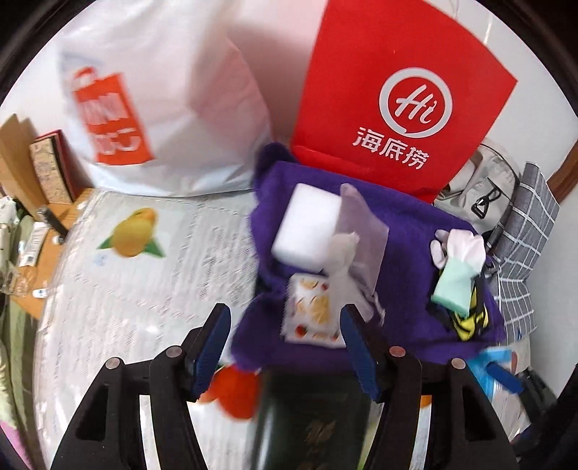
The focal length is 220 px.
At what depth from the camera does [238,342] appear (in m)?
0.143

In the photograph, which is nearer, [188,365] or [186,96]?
[188,365]

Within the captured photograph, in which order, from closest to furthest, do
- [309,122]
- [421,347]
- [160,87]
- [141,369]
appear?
[141,369] → [160,87] → [421,347] → [309,122]

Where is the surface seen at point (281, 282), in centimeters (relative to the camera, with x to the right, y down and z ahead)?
(-0.3, 2.5, 18.1)

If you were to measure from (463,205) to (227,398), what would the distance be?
1.340 feet

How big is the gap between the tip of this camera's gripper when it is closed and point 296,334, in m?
0.065

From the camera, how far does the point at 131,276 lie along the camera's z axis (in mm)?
185

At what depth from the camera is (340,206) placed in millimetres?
219

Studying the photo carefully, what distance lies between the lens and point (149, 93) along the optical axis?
0.098 meters

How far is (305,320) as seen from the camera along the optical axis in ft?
0.624

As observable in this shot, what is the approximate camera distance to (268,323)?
171 mm

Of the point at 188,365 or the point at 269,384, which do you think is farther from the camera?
the point at 269,384

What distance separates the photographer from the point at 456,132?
0.170m

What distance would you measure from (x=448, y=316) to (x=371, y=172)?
20.8 centimetres

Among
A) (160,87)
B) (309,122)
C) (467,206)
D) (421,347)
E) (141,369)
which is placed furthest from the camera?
(467,206)

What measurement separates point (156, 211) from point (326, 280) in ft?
0.664

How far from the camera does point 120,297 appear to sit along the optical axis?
173mm

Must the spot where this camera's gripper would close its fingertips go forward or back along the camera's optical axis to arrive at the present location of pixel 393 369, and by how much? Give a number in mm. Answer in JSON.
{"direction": "back", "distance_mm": 64}

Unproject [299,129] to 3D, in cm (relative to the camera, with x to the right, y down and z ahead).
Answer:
(1.5, -13.6, 22.2)

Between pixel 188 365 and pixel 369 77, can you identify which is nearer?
pixel 188 365

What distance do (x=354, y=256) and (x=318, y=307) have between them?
5.8 cm

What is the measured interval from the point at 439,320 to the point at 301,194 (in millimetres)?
225

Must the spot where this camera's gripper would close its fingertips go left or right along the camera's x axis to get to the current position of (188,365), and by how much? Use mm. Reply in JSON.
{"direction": "left", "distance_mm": 34}

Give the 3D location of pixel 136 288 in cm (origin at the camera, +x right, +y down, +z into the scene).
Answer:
(-14.7, 3.7, 18.1)

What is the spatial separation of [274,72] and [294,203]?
18.1cm

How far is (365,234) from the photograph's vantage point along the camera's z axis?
0.754 feet

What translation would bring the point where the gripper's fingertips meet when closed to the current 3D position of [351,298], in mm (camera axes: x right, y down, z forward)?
(60, 8, 61)
